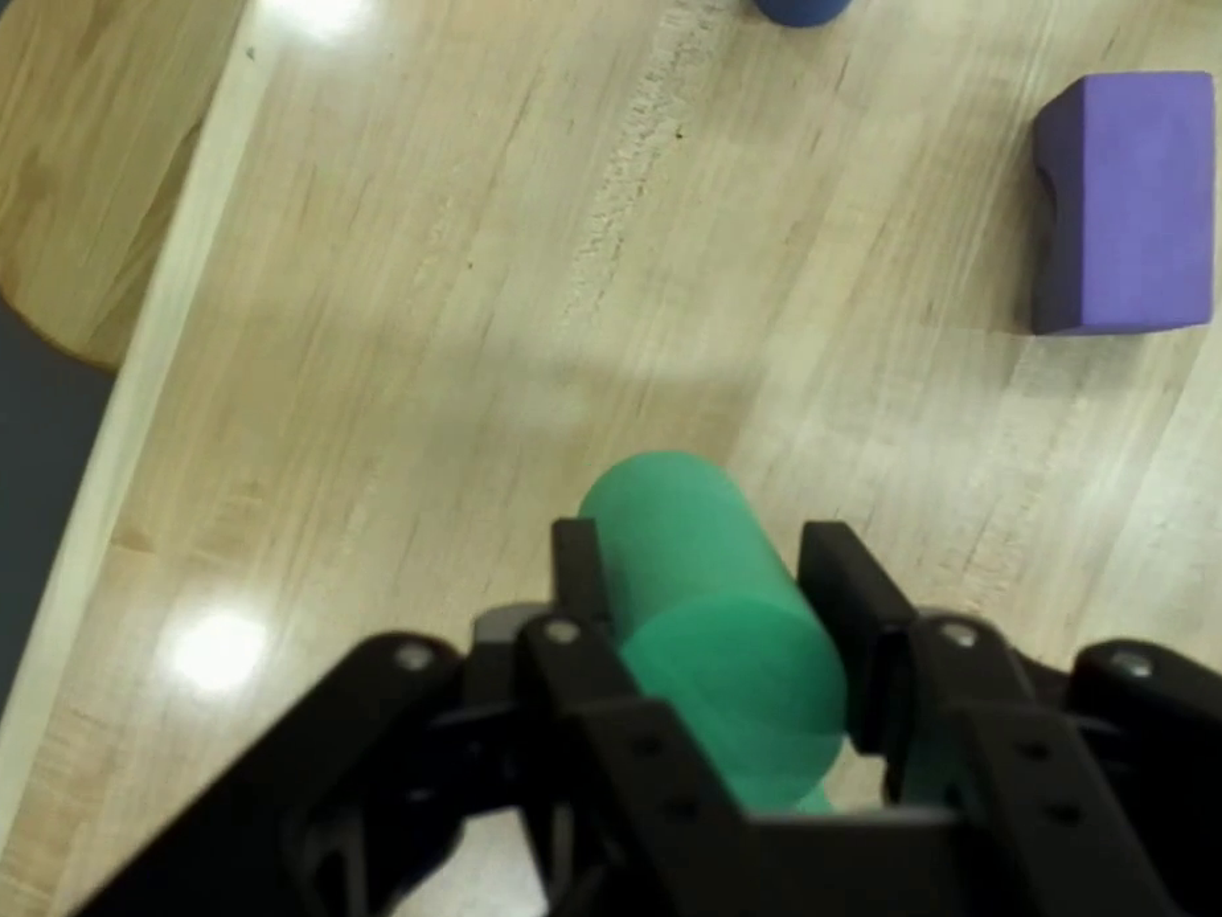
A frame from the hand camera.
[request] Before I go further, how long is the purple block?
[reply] 3 inches
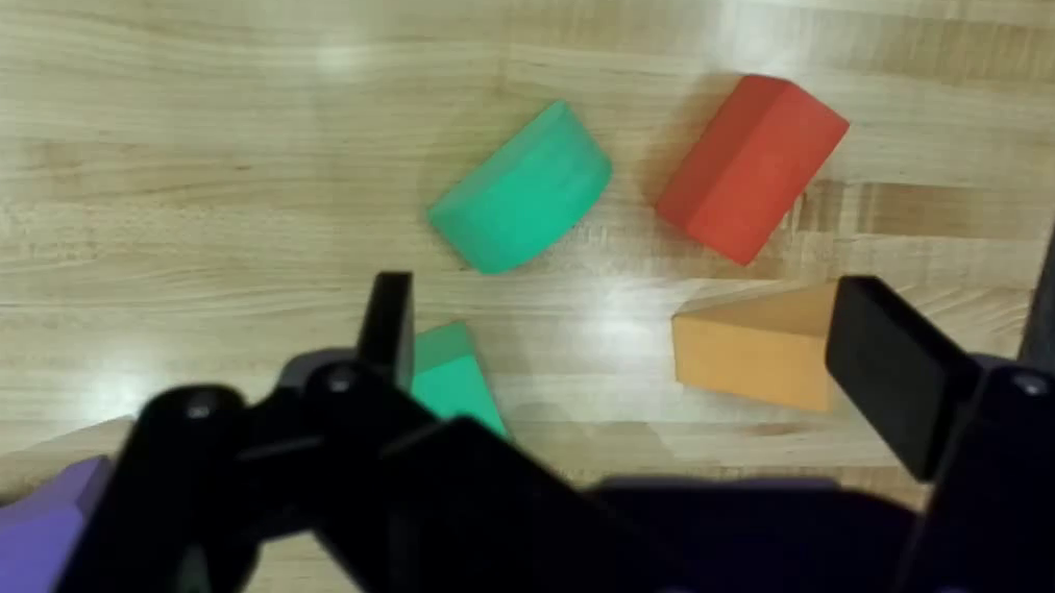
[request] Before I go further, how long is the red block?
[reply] 3 inches
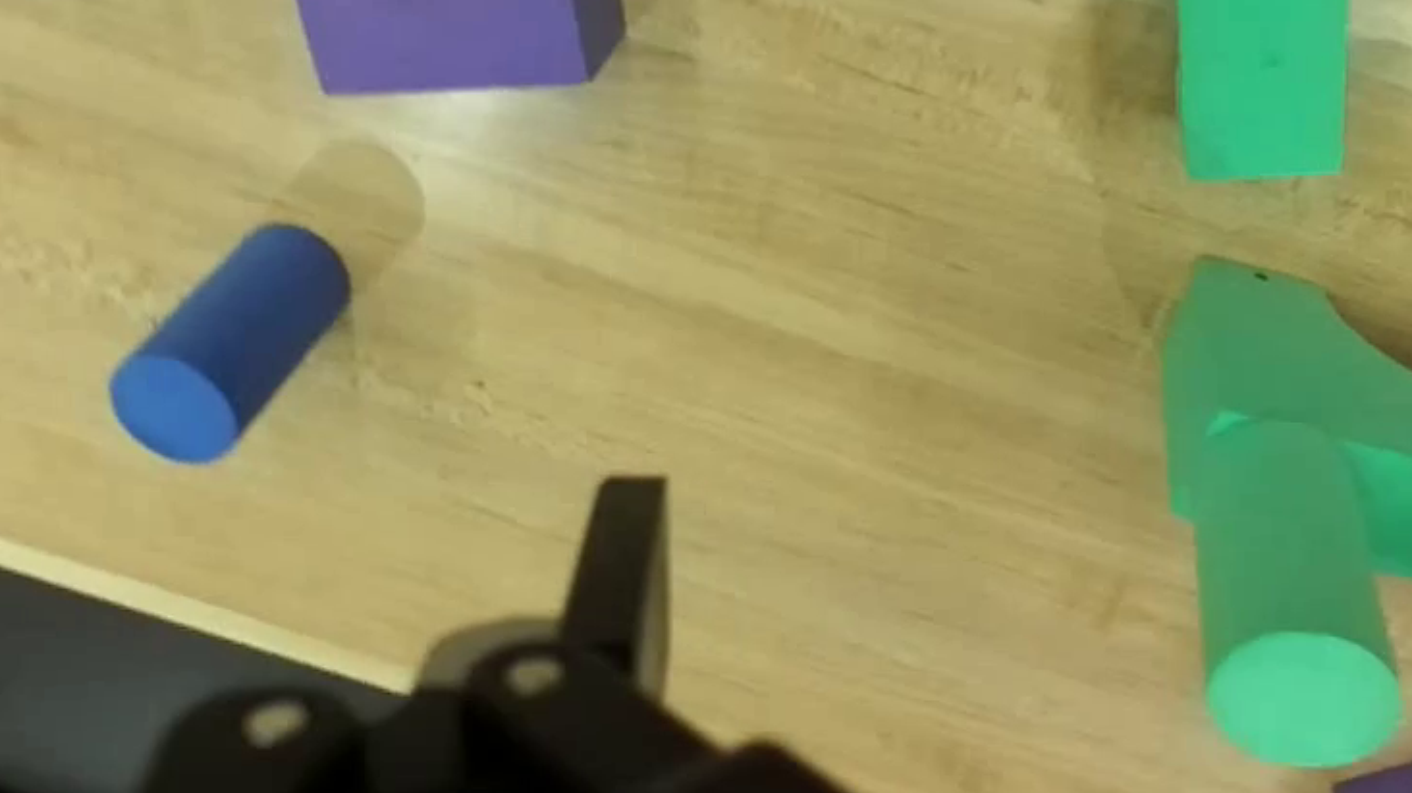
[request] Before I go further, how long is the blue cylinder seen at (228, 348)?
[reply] 3 inches
